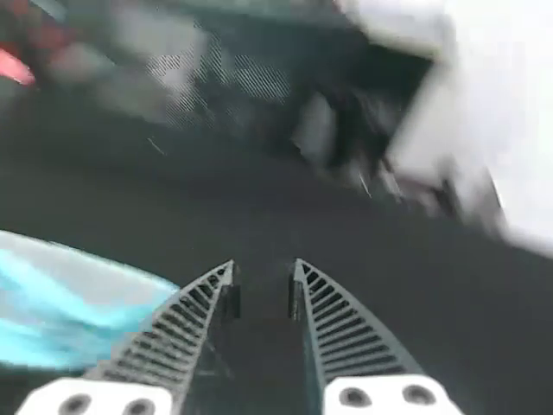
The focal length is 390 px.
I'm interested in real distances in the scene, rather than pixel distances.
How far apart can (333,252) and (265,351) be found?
133mm

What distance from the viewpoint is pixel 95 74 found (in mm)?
572

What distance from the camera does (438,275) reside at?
0.405 meters

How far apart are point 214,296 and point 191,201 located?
1.099 ft

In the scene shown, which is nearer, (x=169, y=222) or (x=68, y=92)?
(x=169, y=222)

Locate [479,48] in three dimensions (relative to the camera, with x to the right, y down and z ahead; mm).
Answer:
(514, -382, 971)

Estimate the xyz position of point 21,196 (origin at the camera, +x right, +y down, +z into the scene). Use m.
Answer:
(-0.255, -0.007, 0.401)

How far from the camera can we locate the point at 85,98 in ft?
1.845

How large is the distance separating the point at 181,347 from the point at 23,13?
0.576 meters

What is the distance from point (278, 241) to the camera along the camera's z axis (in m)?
0.407

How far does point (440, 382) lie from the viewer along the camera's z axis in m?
0.318

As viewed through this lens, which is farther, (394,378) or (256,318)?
(256,318)

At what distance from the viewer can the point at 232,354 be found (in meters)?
0.311

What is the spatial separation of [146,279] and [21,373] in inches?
4.30

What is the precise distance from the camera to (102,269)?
0.344 m

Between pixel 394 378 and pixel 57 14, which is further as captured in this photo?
pixel 57 14

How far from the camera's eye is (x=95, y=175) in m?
0.444
